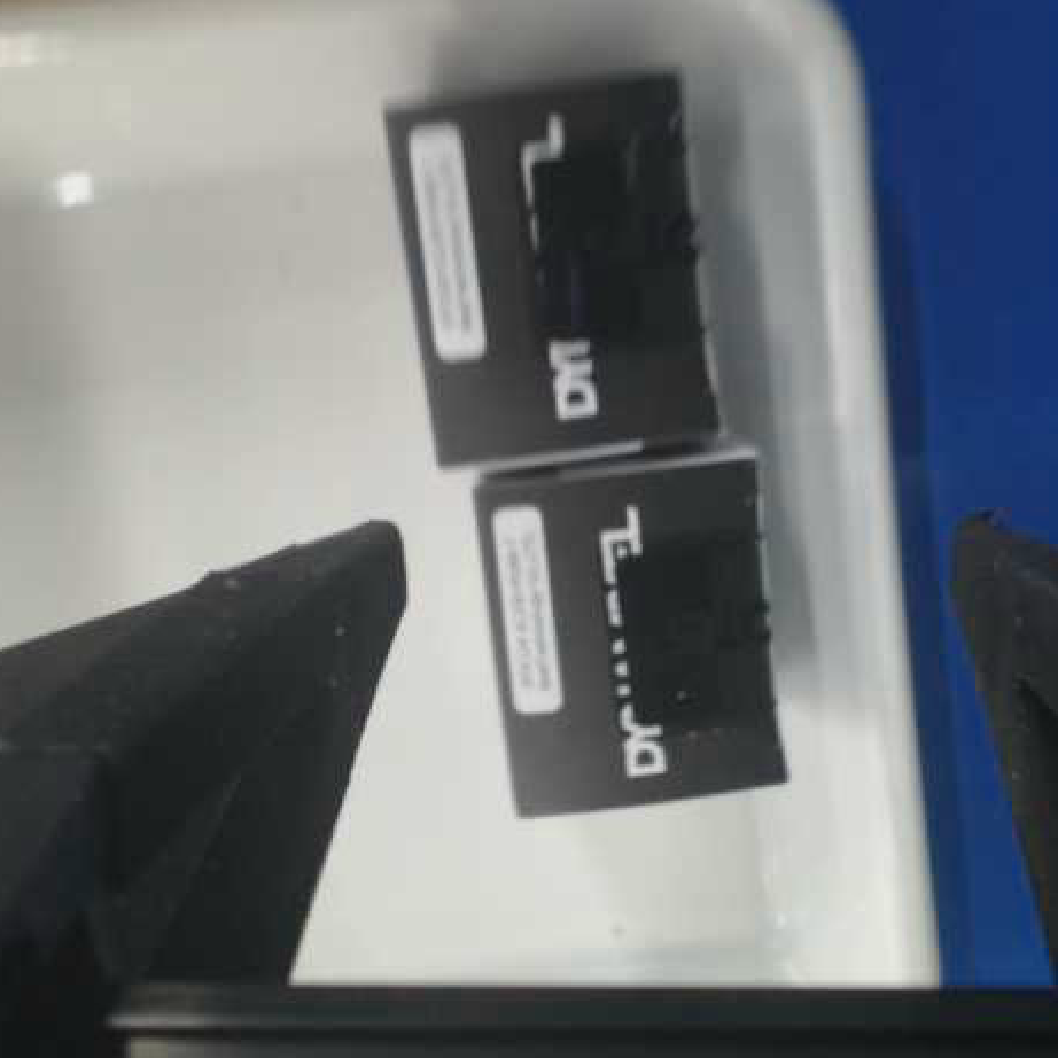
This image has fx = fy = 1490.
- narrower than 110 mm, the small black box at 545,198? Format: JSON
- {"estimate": true}
